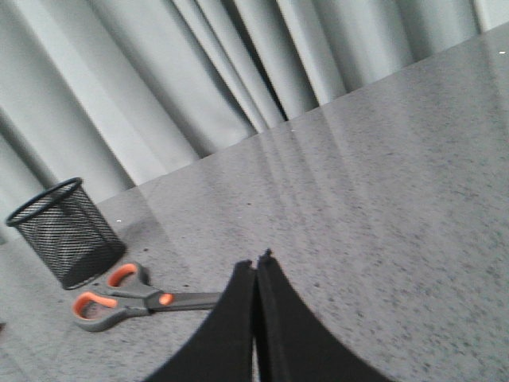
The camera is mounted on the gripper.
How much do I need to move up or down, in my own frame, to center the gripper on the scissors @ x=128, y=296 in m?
0.15 down

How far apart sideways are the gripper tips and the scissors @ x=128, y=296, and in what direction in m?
0.11 left

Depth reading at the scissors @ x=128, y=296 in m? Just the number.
0.35

